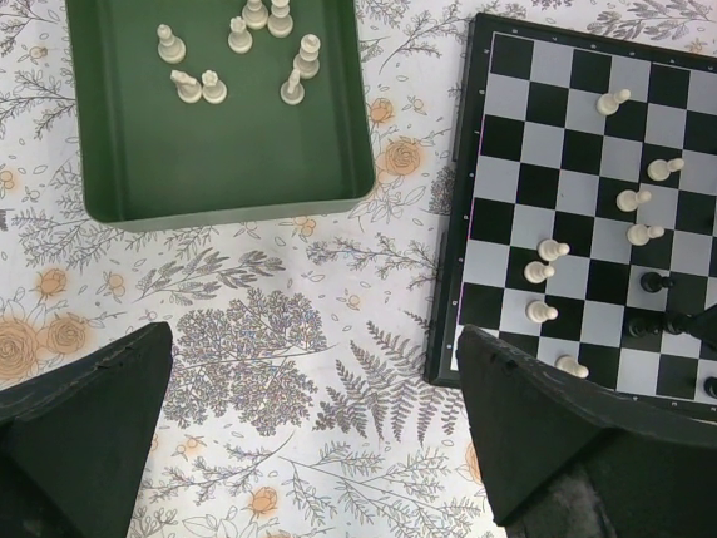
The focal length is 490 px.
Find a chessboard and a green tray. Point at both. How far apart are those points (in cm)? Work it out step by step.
Chessboard: at (545, 166), depth ~ 36.5 cm
Green tray: at (167, 162), depth ~ 36.0 cm
Difference across the image ~ 28.3 cm
Depth difference = 36.5 - 36.0 = 0.5 cm
Total distance = sqrt(difference across the image**2 + depth difference**2) = sqrt(28.3**2 + 0.5**2) = 28.3 cm
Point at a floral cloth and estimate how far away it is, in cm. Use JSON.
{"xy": [306, 448], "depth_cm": 36.1}
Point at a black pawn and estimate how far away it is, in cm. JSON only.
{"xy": [651, 281], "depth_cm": 36.2}
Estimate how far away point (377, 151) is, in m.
0.373
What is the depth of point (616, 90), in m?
0.373
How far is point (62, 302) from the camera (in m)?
0.352
